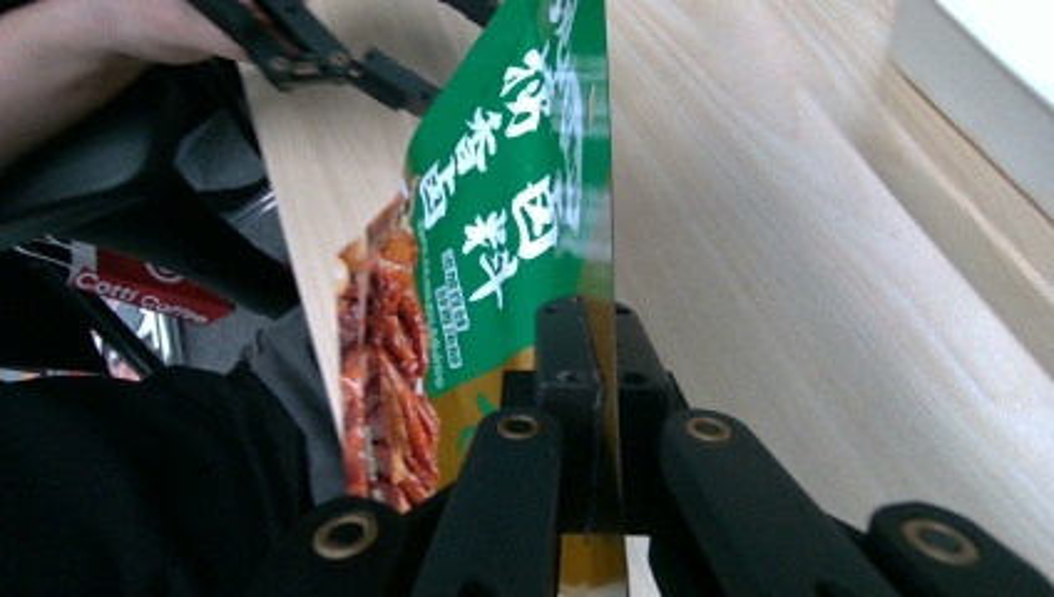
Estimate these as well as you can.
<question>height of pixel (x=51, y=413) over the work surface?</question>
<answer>about 1.9 centimetres</answer>
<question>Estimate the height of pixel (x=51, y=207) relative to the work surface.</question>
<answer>about 5.0 centimetres</answer>
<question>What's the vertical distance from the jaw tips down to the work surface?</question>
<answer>about 10.6 centimetres</answer>
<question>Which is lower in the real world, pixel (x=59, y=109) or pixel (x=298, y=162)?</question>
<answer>pixel (x=298, y=162)</answer>
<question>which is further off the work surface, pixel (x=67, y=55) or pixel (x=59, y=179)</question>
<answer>pixel (x=67, y=55)</answer>
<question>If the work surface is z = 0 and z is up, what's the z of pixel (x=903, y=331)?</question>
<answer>about 0.0 centimetres</answer>
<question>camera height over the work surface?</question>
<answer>about 21.1 centimetres</answer>
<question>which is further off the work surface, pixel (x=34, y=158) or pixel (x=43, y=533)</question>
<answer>pixel (x=34, y=158)</answer>
